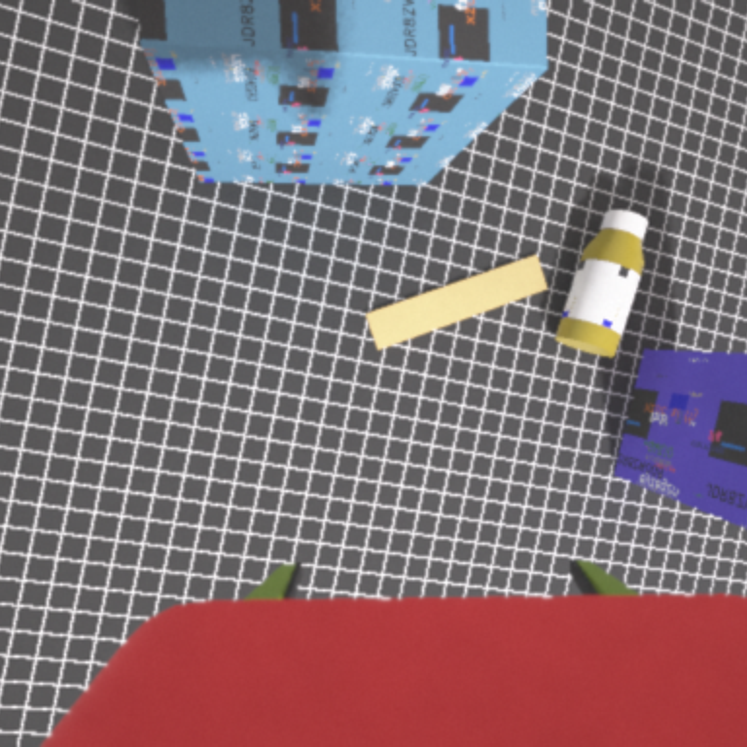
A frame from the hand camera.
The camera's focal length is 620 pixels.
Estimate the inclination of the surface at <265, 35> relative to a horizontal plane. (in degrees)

0°

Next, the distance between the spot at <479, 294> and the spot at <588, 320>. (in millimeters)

77 mm

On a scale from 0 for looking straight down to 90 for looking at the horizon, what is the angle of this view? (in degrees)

10°

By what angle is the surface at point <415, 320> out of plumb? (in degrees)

90°

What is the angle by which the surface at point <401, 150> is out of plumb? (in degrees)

0°

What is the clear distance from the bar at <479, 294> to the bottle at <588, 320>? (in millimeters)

16 mm

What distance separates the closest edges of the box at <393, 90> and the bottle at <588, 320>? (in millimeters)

122 mm

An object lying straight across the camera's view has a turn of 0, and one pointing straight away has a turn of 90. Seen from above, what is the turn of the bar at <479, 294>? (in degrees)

20°

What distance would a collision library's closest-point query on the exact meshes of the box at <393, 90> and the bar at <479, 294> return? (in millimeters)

71 mm

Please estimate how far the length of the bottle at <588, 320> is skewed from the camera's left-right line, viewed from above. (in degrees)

71°

